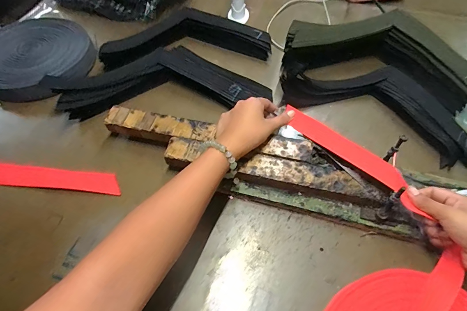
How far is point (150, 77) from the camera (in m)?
0.497
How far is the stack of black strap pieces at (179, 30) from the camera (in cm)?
59.5
